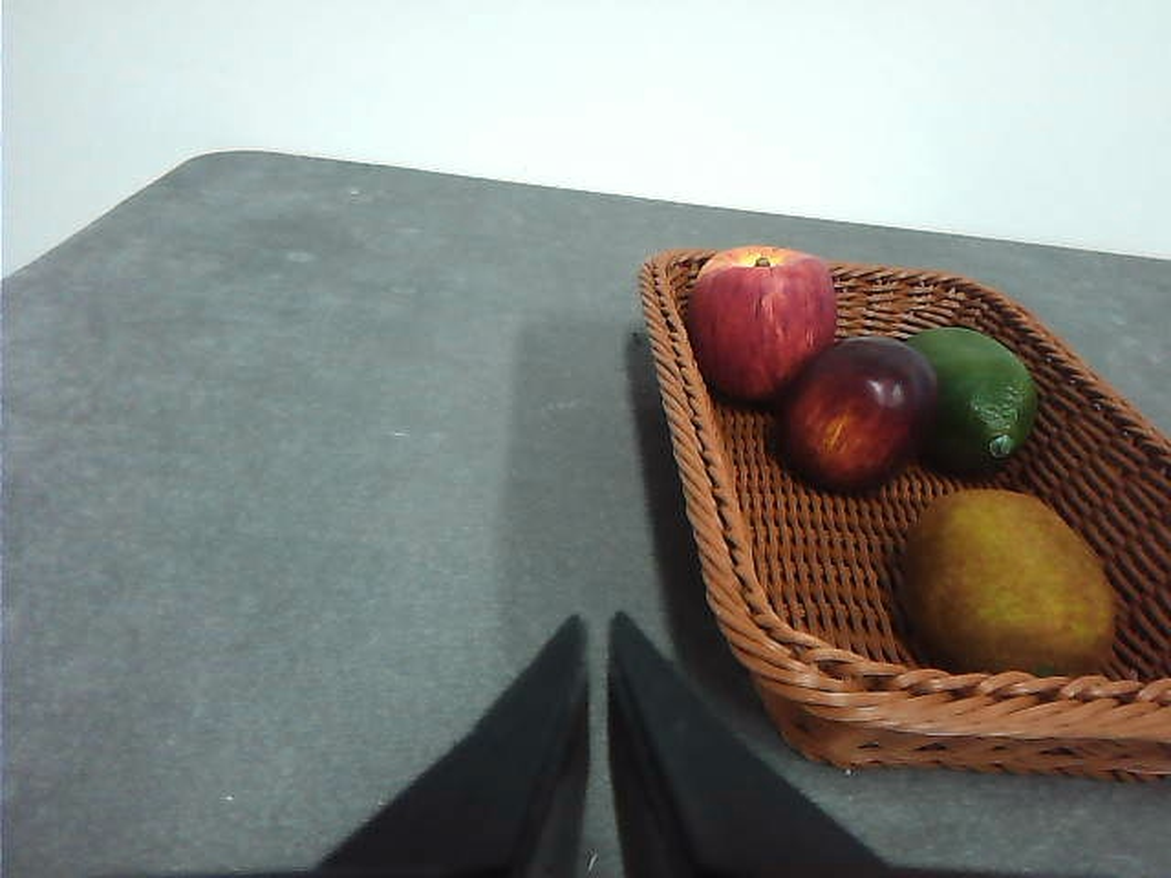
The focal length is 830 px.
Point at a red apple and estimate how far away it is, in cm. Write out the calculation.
Pixel: (760, 321)
Opposite edges: (762, 247), (762, 401)
Size in the image = 401 - 247 = 154 px
True size ~ 7.3 cm
Depth = focal length * true size / size in the image = 830 * 7.3 / 154 = 39.3 cm
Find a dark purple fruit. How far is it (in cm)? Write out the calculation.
Pixel: (859, 412)
Opposite edges: (790, 461), (927, 359)
Size in the image = sqrt((927 - 790)**2 + (461 - 359)**2) = 171 px
True size ~ 6.8 cm
Depth = focal length * true size / size in the image = 830 * 6.8 / 171 = 33.0 cm
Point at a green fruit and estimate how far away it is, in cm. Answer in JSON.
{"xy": [974, 396], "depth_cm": 35.1}
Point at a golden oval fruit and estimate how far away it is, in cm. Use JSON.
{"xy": [1005, 582], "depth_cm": 26.0}
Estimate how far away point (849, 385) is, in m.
0.327
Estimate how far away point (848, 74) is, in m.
0.666
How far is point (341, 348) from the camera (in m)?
0.426
